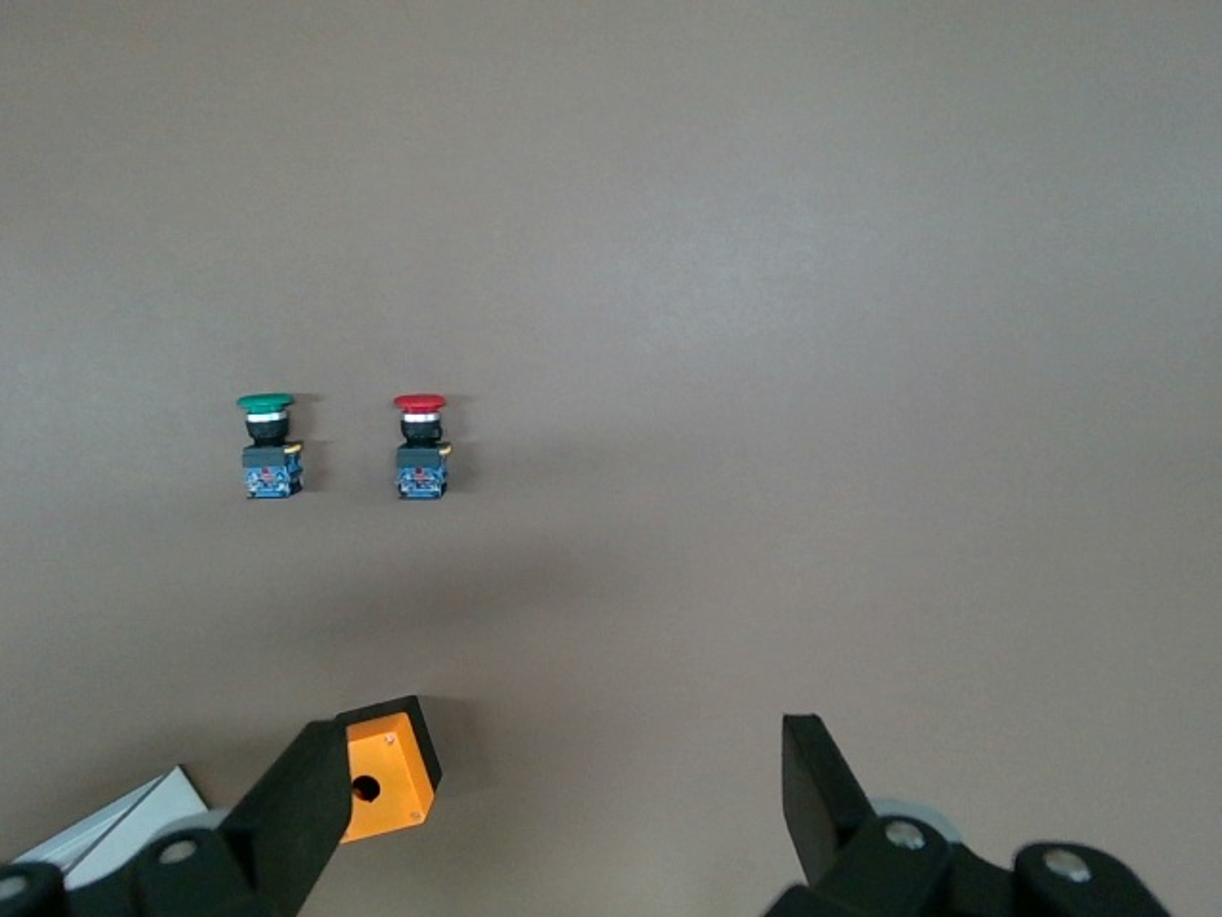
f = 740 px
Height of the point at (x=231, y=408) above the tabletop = 0.000 m
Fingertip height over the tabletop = 0.426 m
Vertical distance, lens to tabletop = 0.579 m
